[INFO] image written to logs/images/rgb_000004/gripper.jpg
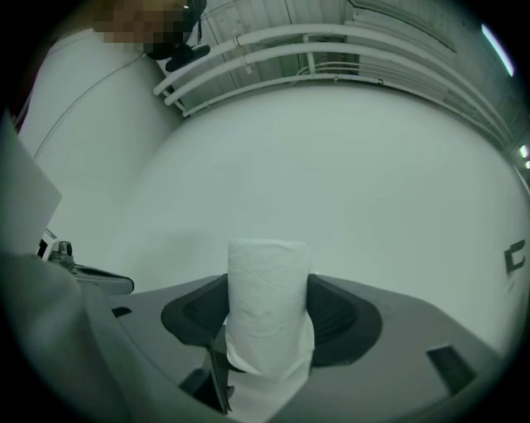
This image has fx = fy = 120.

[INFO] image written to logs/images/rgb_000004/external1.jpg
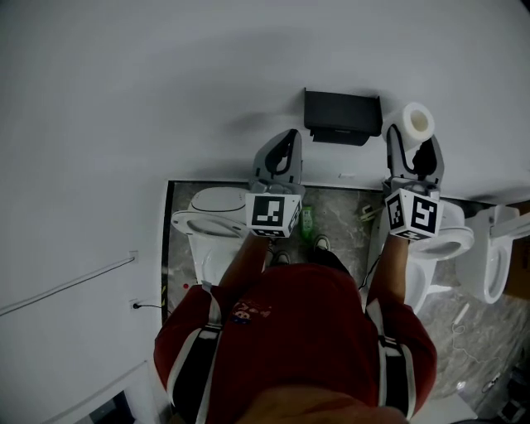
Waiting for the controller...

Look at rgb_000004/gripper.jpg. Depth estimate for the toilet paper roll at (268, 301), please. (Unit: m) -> Approximately 0.074 m
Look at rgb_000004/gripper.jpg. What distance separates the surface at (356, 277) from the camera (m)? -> Approximately 0.173 m
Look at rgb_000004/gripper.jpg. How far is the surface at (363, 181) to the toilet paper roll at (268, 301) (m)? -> Approximately 0.325 m
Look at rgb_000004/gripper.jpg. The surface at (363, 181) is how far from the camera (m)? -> Approximately 0.252 m
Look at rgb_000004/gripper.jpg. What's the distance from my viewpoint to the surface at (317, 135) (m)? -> Approximately 0.371 m
